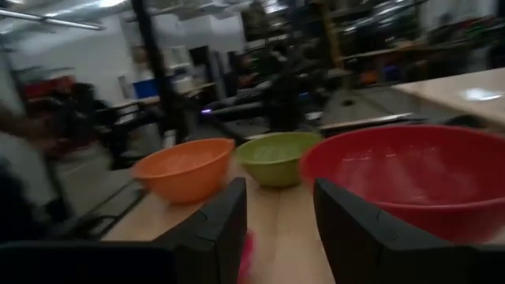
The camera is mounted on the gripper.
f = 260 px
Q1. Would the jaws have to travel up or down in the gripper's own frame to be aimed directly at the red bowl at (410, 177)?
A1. Down

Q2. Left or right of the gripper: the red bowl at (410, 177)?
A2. right

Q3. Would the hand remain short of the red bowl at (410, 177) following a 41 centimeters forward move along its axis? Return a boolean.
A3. False

